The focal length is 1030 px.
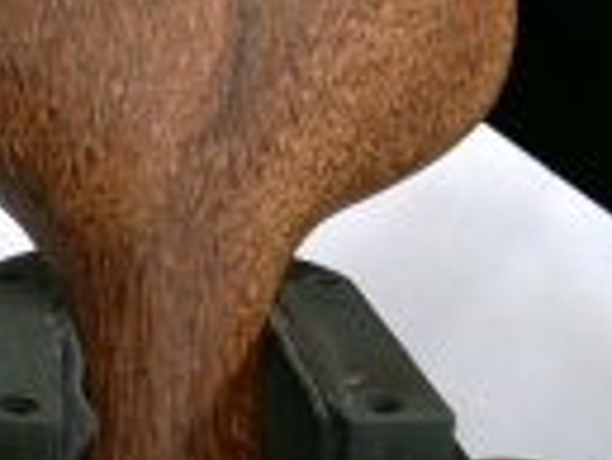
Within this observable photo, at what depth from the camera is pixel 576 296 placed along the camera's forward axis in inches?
16.23

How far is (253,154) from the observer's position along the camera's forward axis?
83 millimetres

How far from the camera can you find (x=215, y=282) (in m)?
0.08

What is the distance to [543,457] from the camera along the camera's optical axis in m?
0.34

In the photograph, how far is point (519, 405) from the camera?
13.89 inches

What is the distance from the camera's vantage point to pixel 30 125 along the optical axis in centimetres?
7.8

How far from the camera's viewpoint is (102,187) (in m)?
0.08

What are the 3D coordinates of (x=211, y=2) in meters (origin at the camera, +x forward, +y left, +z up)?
(0.083, 0.008, 0.018)

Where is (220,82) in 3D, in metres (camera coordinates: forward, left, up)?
(0.082, 0.007, 0.011)

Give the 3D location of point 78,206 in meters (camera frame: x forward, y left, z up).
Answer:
(0.078, 0.018, 0.002)

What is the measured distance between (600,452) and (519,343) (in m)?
0.04

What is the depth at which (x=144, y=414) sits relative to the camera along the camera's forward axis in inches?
3.08

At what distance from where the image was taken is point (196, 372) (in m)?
0.08
